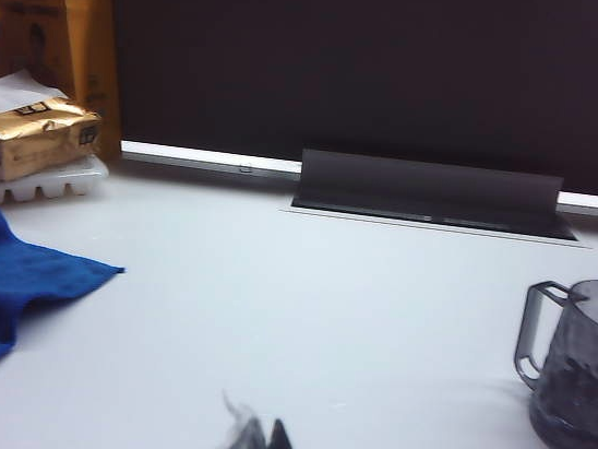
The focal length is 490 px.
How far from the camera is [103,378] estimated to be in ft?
1.122

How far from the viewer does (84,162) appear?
0.633 m

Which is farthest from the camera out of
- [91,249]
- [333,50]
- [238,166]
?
[238,166]

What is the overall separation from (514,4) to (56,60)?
1.896 feet

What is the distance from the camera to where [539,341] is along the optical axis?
0.418 m

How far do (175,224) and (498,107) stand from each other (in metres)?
0.454

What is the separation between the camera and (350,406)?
333 millimetres

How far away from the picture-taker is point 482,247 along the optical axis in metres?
0.580

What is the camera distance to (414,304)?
45.5cm

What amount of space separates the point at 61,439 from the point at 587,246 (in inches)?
23.42

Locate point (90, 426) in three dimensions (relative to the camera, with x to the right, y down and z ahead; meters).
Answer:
(-0.127, 0.123, 0.303)

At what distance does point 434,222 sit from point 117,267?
0.385 meters

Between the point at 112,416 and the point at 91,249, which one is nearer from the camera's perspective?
the point at 112,416

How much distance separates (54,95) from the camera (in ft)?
2.057

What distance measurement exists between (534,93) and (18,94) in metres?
0.647

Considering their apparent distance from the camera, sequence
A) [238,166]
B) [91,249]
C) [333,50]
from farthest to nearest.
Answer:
[238,166] > [333,50] > [91,249]

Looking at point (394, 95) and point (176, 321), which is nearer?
point (176, 321)

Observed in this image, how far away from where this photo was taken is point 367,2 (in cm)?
64.5

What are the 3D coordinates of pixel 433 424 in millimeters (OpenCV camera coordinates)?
(89, 133, 324)

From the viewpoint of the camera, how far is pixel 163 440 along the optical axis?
29.7cm

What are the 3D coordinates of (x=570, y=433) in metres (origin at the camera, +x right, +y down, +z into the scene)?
(0.168, 0.129, 0.300)

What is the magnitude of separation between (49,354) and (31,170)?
0.964 ft
